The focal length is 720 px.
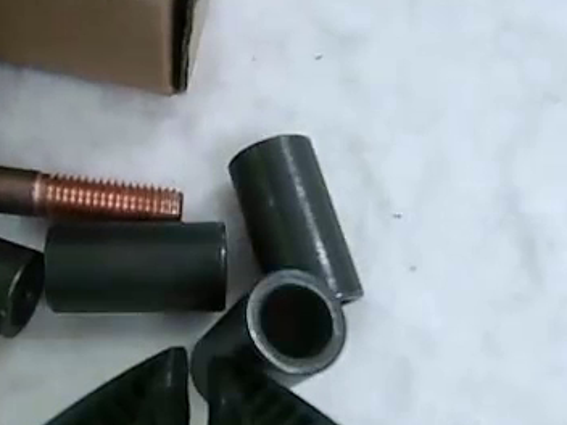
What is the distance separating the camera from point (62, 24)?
0.457 ft

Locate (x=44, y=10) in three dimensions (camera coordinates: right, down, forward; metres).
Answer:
(-0.044, -0.038, 0.135)

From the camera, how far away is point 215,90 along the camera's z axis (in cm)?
16.6

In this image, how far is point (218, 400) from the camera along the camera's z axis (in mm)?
123

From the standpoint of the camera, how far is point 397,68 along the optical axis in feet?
0.569

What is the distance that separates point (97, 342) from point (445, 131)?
0.091m

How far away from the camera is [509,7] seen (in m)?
0.181

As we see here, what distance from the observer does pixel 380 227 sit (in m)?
0.162

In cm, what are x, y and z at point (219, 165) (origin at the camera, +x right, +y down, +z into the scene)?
(-1.4, -1.1, 16.1)

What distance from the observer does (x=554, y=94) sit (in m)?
0.176

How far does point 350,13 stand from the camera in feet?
0.576

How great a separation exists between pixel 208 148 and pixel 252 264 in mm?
28

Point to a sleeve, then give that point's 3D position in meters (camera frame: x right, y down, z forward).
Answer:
(295,327), at (0.002, 0.022, 0.138)

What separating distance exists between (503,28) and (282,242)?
0.078 m

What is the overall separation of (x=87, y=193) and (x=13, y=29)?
36 mm
